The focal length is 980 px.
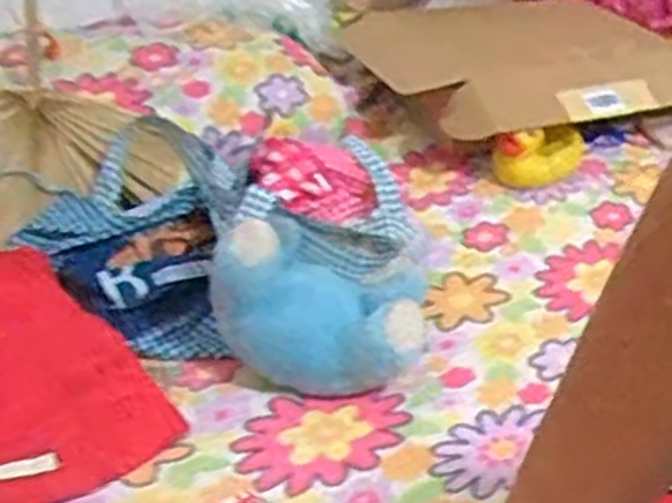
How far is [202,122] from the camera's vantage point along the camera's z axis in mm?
1168

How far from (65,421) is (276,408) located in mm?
173

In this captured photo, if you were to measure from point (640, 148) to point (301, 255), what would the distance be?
603mm

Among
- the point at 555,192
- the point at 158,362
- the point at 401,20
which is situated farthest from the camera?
the point at 401,20

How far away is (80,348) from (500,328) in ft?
1.295

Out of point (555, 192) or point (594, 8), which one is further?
point (594, 8)

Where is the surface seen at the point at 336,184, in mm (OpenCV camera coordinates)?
(3, -65, 986)

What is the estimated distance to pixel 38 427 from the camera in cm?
81.7

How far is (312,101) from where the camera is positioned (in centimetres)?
124.0

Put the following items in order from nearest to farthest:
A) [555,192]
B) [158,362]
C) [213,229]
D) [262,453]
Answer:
[262,453]
[158,362]
[213,229]
[555,192]

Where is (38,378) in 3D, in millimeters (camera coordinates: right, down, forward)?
(-257, 113, 881)

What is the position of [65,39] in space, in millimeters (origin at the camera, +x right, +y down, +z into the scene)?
(-304, -237, 1202)

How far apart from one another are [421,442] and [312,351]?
0.124 m

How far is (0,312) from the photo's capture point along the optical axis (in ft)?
3.099

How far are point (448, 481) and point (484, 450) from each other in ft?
0.160

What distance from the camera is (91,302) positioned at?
977mm

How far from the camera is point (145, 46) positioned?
49.00 inches

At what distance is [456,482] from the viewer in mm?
781

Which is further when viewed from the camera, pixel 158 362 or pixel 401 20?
pixel 401 20

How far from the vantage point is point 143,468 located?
80.2 cm

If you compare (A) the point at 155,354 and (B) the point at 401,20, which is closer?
(A) the point at 155,354

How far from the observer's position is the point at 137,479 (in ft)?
2.598

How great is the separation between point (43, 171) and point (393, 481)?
1.736 ft
